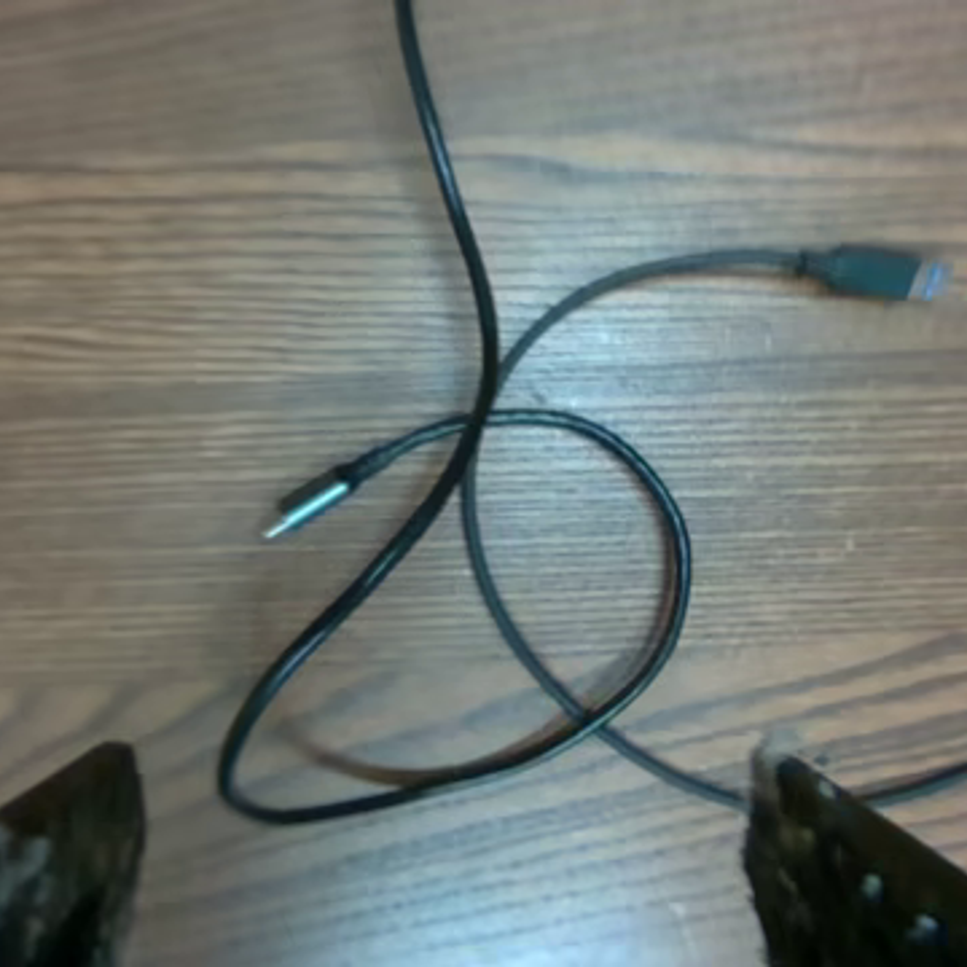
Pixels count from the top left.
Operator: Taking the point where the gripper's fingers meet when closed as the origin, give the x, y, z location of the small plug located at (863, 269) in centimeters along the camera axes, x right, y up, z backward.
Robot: 12.6, 10.0, -17.1
